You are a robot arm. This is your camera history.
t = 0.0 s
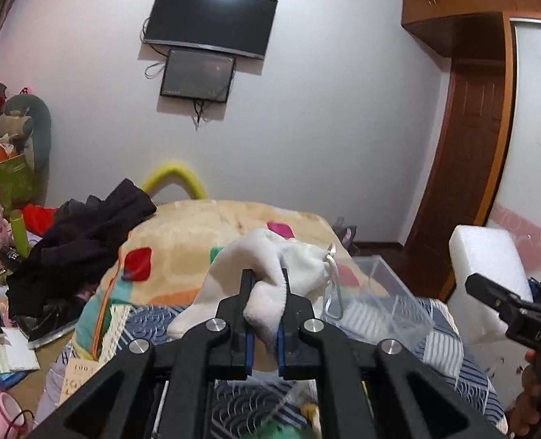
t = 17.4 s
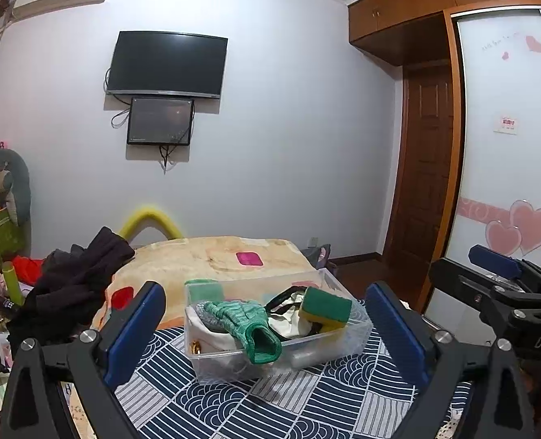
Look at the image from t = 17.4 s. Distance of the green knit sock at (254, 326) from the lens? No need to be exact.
Its depth is about 248 mm.
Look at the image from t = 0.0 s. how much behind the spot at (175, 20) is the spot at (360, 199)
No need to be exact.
937 mm, approximately.
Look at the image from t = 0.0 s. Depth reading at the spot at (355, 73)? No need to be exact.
Somewhere near 1473 mm.
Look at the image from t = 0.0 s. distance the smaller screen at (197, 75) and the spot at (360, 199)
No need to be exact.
Looks like 1490 mm.
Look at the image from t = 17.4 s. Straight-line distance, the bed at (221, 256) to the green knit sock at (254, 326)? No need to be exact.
Close to 643 mm.
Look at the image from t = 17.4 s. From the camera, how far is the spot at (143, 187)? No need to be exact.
Looks like 1419 mm.
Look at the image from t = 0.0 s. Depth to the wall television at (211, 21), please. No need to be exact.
1052 mm from the camera.
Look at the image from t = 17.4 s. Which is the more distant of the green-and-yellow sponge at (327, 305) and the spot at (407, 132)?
The spot at (407, 132) is the farther one.
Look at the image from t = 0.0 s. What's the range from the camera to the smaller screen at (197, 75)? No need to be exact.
That's 1181 mm.
